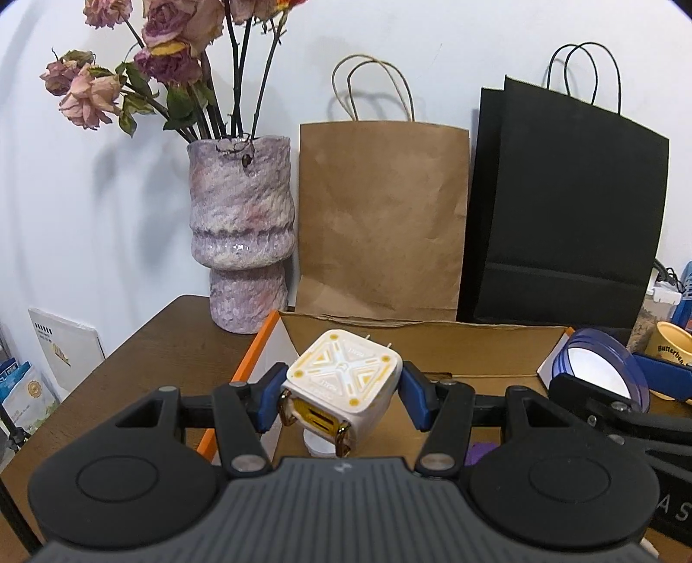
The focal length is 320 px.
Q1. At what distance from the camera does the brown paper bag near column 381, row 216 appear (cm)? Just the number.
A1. 36.7

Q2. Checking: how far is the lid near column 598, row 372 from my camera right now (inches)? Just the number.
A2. 5.4

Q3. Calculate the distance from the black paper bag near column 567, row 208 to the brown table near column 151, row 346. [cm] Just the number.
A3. 52.7

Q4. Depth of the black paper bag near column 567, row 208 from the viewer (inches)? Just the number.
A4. 11.2

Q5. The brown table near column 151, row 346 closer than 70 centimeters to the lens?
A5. yes

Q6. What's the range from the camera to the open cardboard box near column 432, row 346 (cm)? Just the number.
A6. 32.9

